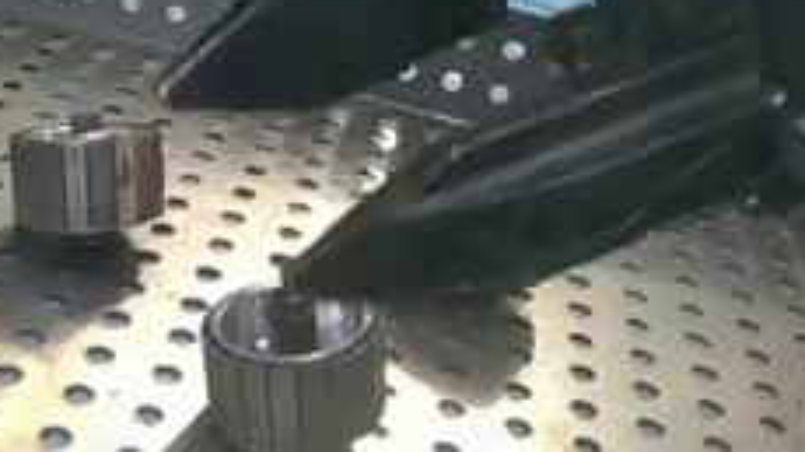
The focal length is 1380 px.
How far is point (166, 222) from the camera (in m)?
0.335
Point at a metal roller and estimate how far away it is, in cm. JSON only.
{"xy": [295, 359], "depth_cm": 24.9}
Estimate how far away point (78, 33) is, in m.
0.426
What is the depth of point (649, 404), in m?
0.298
